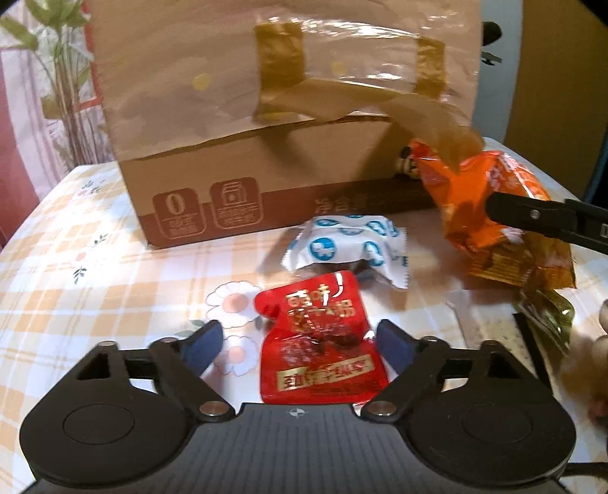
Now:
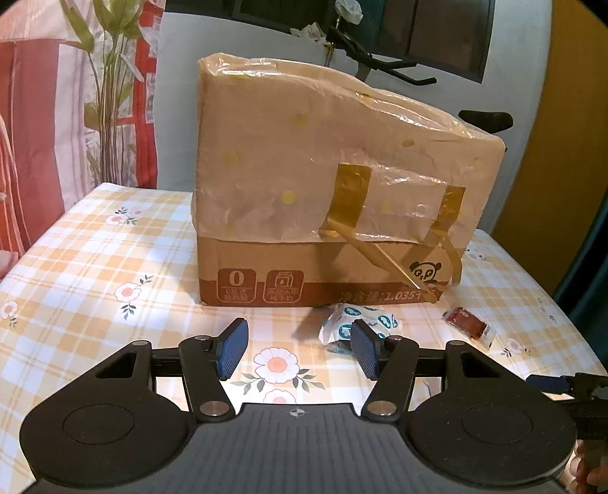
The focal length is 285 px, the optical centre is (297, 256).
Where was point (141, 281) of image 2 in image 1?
[96, 242]
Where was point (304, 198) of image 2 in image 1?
[223, 78]
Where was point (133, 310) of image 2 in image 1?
[84, 272]
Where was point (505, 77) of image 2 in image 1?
out of view
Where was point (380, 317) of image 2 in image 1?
[369, 223]
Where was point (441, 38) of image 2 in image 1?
out of view
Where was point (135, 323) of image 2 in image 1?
[84, 285]
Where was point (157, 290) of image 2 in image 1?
[109, 246]
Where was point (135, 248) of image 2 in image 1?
[94, 213]
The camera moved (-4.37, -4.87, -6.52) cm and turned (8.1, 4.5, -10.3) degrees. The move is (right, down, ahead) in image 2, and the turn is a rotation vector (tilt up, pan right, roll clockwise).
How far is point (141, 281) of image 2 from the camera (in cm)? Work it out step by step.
In image 1: (96, 242)
Lens distortion: too large to triangulate
Depth ≈ 28.7 cm
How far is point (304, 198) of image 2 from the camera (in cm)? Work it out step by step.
In image 1: (223, 78)
Lens distortion: too large to triangulate
Depth ≈ 21.9 cm
